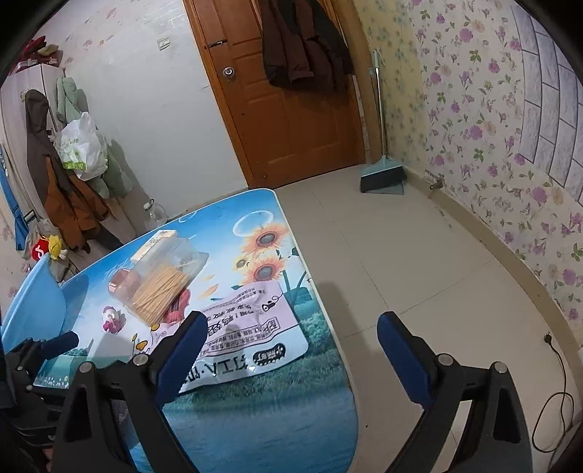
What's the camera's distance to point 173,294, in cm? about 18.5 cm
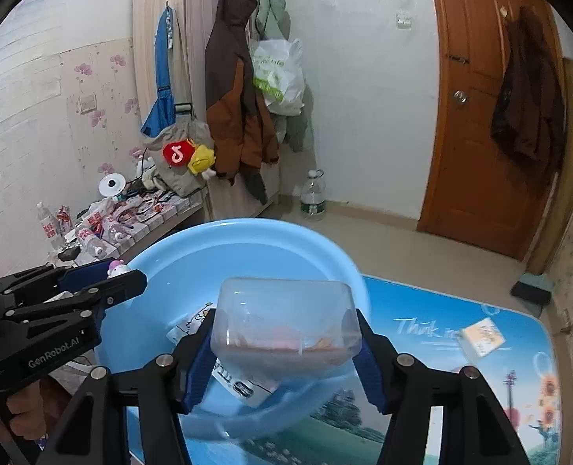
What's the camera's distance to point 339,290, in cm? about 11.6 cm
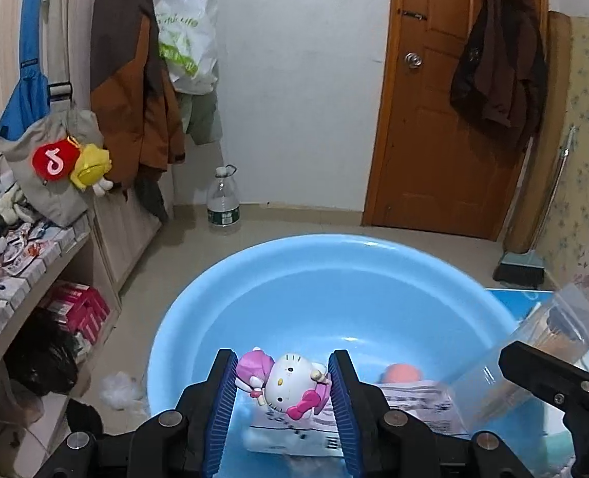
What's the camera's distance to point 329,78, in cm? about 127.9 cm
